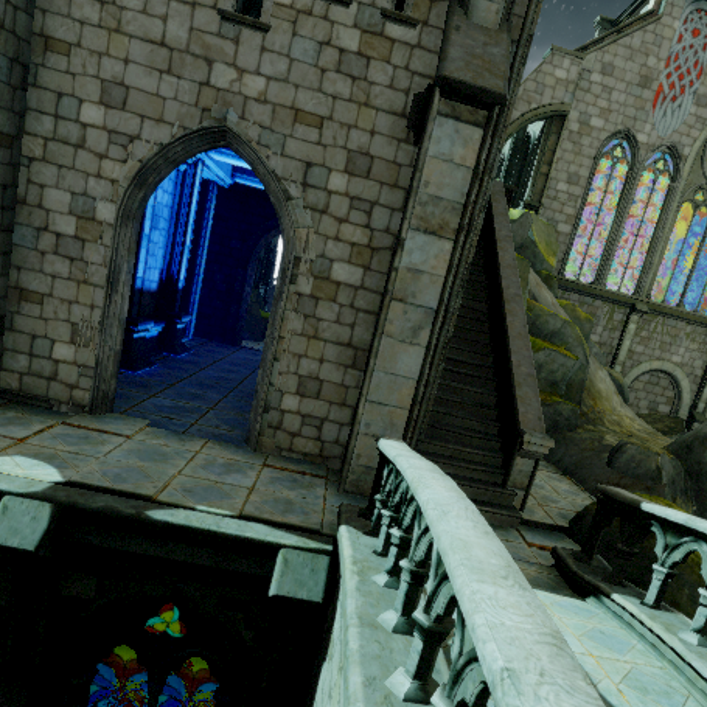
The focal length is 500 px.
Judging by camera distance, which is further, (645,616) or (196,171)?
(196,171)

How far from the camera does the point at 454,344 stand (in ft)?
35.9

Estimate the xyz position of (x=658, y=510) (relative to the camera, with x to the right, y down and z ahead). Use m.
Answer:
(3.37, 1.74, 5.17)

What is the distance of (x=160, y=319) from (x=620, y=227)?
20685 mm

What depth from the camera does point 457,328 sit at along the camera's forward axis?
11206 millimetres

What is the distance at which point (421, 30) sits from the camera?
799 centimetres

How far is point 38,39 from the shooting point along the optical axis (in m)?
7.98

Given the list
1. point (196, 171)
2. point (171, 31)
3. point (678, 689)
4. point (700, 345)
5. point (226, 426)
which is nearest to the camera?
point (678, 689)

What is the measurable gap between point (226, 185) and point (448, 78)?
1288cm

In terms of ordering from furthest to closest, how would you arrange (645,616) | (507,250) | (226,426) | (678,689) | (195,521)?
(507,250) > (226,426) > (195,521) > (645,616) > (678,689)

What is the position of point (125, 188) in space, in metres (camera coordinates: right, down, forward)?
(-3.51, -2.50, 8.19)

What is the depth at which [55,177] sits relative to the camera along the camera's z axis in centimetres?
820

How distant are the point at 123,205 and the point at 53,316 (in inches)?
83.6

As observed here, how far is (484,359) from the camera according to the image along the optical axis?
1068 cm

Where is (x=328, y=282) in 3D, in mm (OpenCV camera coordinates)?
(-388, -1142, 8413)

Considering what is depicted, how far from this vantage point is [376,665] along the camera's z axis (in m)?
3.12

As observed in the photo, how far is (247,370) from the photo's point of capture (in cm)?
1552

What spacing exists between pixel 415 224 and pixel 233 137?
10.8ft

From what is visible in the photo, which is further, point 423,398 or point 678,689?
point 423,398

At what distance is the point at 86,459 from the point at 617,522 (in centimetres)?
798

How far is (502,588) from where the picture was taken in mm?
2104

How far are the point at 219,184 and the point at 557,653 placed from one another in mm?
18696

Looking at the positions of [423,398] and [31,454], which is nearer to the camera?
[31,454]
